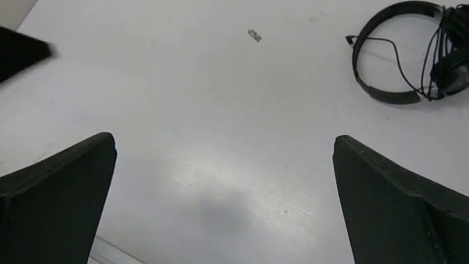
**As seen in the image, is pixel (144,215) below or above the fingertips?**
below

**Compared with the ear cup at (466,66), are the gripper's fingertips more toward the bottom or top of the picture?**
bottom

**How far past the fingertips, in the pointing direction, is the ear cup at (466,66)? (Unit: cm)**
24

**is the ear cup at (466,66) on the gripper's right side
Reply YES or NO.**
YES

